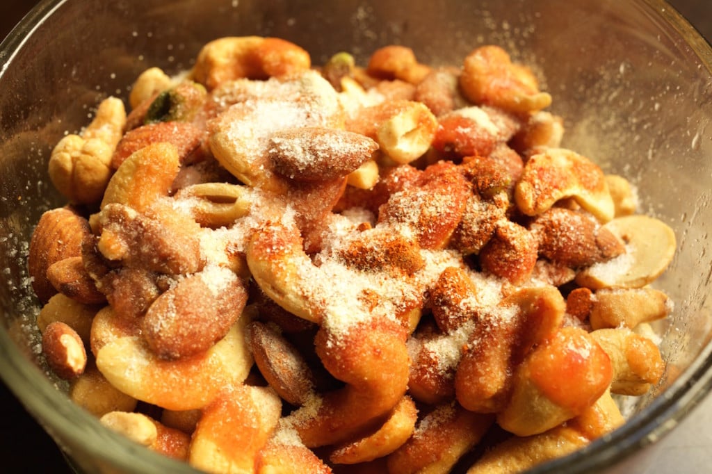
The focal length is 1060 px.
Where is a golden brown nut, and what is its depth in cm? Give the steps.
Pixel: (247, 59)
Endpoints: (193, 67), (308, 53)
Span in pixels = √((308 - 193)² + (67 - 53)²) = 116 px
Real span ≈ 2.7 cm
Distance from the camera = focal length × real span / span in pixels = 1060 × 2.7 / 116 = 24.7 cm
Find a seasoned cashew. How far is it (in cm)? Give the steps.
Pixel: (177, 373)
Endpoints: (101, 373), (251, 364)
Span in pixels = √((251 - 101)² + (373 - 364)²) = 150 px
Real span ≈ 2.6 cm
Distance from the camera = focal length × real span / span in pixels = 1060 × 2.6 / 150 = 18.4 cm
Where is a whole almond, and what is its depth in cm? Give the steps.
Pixel: (195, 313)
Endpoints: (149, 347), (240, 280)
Span in pixels = √((240 - 149)² + (347 - 280)²) = 113 px
Real span ≈ 2.0 cm
Distance from the camera = focal length × real span / span in pixels = 1060 × 2.0 / 113 = 18.8 cm
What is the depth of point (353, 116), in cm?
22.8
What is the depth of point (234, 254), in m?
0.20
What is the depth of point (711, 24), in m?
0.32
